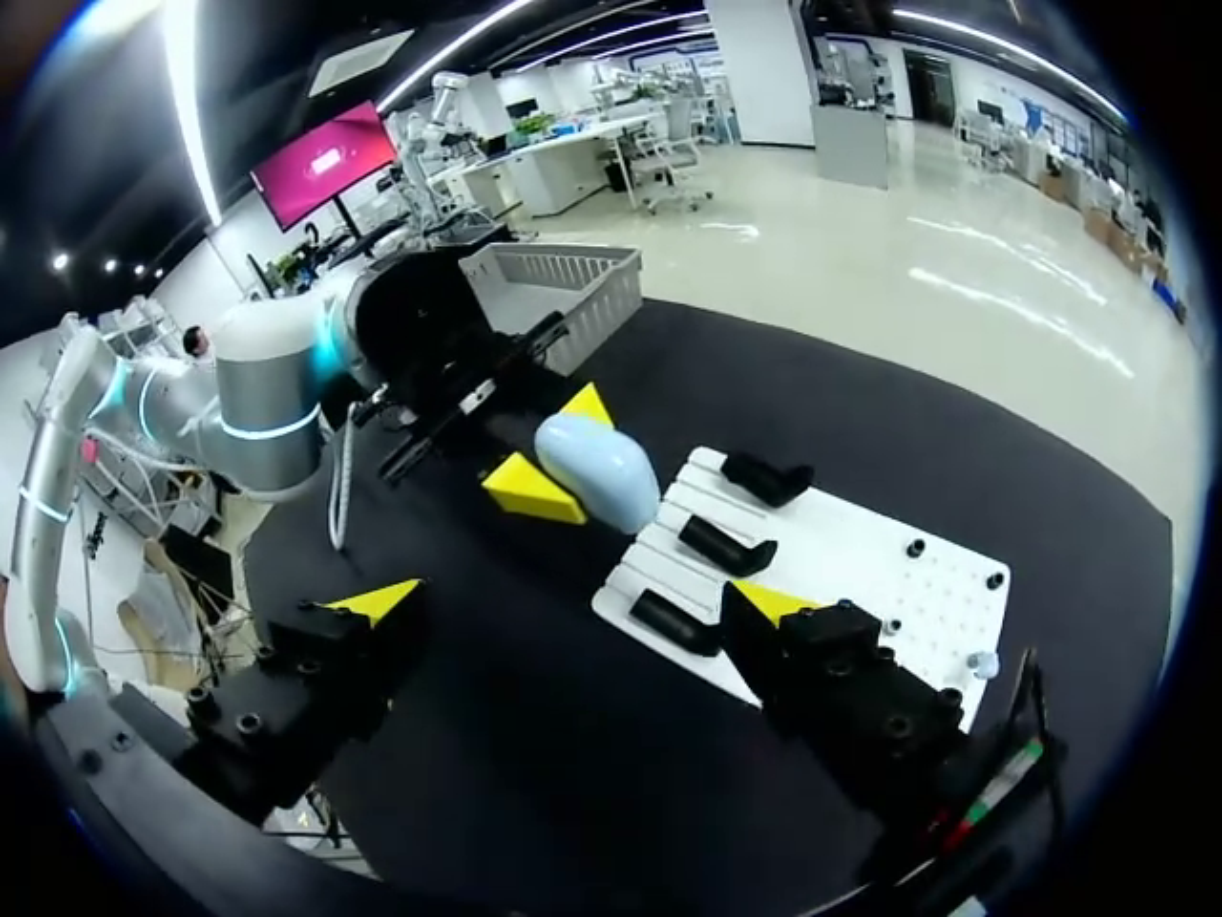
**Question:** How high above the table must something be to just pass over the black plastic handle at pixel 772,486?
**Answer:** 4 cm.

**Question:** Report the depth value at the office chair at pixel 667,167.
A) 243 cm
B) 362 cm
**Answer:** A) 243 cm

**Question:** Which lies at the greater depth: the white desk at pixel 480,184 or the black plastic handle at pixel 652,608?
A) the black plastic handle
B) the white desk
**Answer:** B) the white desk

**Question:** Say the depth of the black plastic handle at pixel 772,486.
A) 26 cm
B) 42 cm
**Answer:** A) 26 cm

